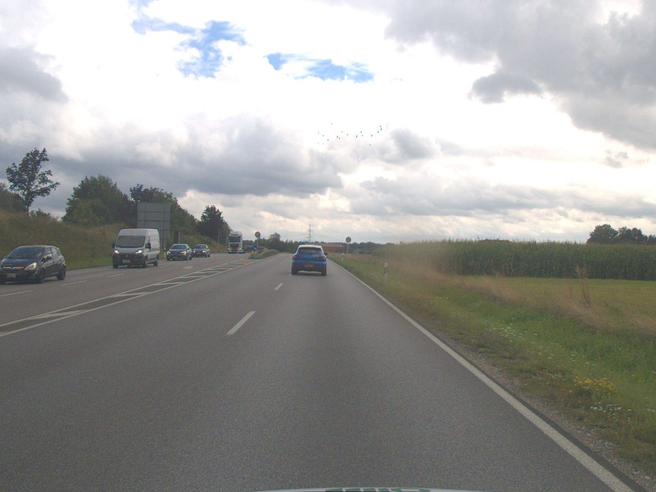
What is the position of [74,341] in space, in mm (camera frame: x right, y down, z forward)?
(-4071, 1457, 10724)

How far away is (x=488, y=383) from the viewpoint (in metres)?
7.62

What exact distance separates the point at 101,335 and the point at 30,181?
4204 cm

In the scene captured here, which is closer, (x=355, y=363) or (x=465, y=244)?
(x=355, y=363)

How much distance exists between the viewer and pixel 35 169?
160ft

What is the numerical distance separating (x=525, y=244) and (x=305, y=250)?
19.1 m

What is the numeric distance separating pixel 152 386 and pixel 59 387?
3.24 ft

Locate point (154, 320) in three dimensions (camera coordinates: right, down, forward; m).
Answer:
(-3.59, 1.46, 13.79)

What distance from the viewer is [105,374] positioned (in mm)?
7933

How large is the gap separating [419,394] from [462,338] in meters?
5.09

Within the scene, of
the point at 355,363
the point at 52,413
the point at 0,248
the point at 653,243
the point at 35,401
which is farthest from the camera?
the point at 653,243

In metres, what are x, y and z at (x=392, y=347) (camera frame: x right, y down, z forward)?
(1.01, 1.51, 10.27)

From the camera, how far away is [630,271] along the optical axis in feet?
149

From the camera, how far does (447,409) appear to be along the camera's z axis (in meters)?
6.40

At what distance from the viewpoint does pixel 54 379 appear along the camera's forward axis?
7.81 metres

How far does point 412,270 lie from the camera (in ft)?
132

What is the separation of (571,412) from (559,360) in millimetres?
3182

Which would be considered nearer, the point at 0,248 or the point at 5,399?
the point at 5,399

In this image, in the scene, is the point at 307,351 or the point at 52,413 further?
the point at 307,351

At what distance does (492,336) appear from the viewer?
37.9ft

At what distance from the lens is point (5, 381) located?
7626 mm

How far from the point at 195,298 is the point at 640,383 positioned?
13541 millimetres

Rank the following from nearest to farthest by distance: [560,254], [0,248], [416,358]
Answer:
1. [416,358]
2. [0,248]
3. [560,254]
